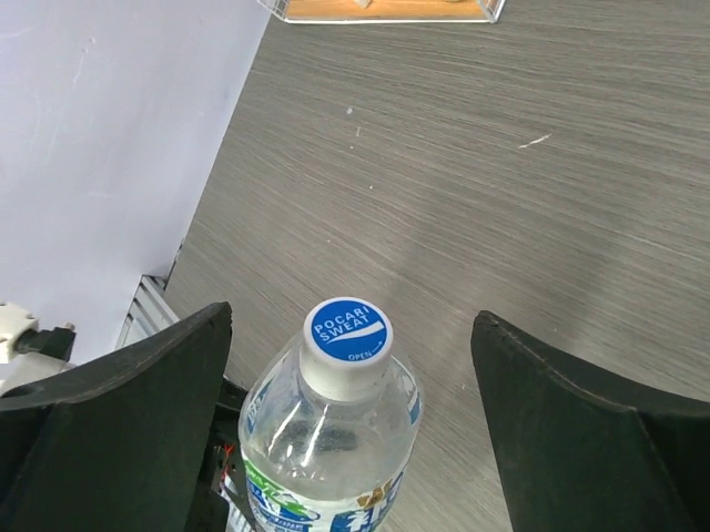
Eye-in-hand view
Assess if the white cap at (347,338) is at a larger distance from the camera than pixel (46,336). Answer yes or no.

no

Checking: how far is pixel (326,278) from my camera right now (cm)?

45.5 cm

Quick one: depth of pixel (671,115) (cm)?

28.3 cm

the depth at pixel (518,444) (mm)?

105 mm

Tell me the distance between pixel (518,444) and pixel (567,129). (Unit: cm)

28.8 cm

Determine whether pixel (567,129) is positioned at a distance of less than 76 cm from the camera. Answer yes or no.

yes

